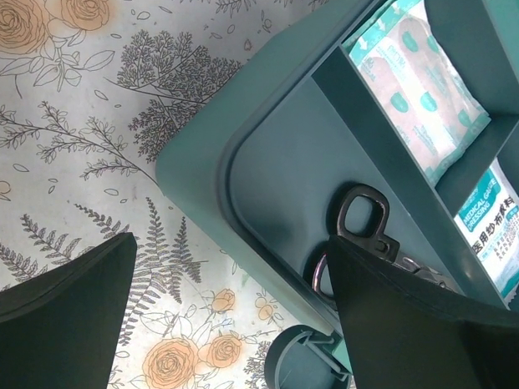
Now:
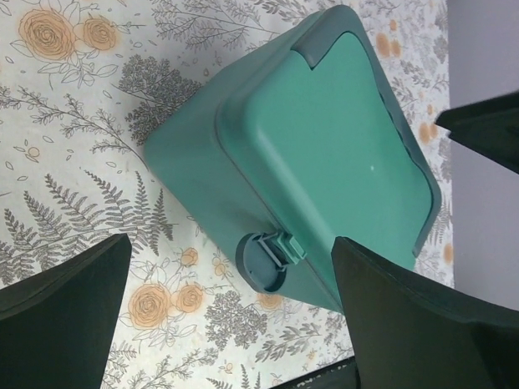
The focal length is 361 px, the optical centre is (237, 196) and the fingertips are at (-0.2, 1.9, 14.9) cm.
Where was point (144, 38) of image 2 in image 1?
[152, 5]
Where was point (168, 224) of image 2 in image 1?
[194, 262]
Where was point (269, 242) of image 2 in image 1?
[321, 347]
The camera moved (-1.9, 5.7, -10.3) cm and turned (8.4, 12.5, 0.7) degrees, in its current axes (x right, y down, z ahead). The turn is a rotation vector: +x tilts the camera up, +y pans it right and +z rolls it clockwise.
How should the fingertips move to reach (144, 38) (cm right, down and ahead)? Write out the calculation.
In image 1: (152, 5)
Lens distortion: small
With the camera's turn undone = (152, 5) rotated by (-8.4, -12.5, -0.7) degrees = (70, 58)
Parallax in x = 70 - 144 = -74 px
Pixels from centre = 70 - 237 = -167 px
Depth = (focal length · move right - pixels from centre · move ahead) / parallax = (361 · (-1.9) - (-167) · (-10.3)) / (-74) = (-685.9 - 1720.1) / (-74) = -2406 / (-74) = 32.5 cm
Right of the camera ≈ -8.5 cm
Down from the camera ≈ -14.4 cm
From the fingertips = (right, down, depth) - fingertips = (-8.5, -14.4, 32.5) - (-0.2, 1.9, 14.9) = (-8.3, -16.3, 17.6) cm
Is that point where the fingertips would close? no
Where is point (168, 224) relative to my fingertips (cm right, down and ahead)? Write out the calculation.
In image 1: (194, 262)
Lens distortion: small
With the camera's turn undone = (194, 262) rotated by (-8.4, -12.5, -0.7) degrees = (108, 325)
Parallax in y = 325 - 224 = 101 px
Pixels from centre = 325 - 196 = 129 px
Depth = (focal length · move down - pixels from centre · move ahead) / parallax = (361 · 5.7 - 129 · (-10.3)) / 101 = (2057.7 - (-1328.7)) / 101 = 3386.4 / 101 = 33.5 cm
Right of the camera = (x - centre x) · depth / focal length = (168 - 237) · 33.5 / 361 = -6.4 cm
Down from the camera = (y - centre y) · depth / focal length = (224 - 196) · 33.5 / 361 = 2.6 cm
From the fingertips = (right, down, depth) - fingertips = (-6.4, 2.6, 33.5) - (-0.2, 1.9, 14.9) = (-6.2, 0.7, 18.6) cm
Is that point where the fingertips would close? no
